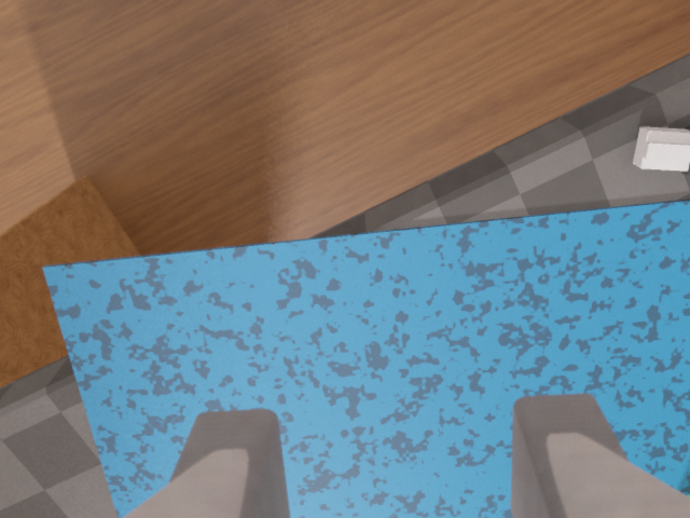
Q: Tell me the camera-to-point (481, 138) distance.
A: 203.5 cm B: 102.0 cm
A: B
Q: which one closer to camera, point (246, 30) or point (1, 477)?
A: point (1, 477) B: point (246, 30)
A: A
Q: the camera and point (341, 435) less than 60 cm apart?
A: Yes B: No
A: A
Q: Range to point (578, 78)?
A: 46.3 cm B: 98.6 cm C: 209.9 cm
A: B
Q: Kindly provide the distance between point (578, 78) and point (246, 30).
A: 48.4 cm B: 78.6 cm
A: A
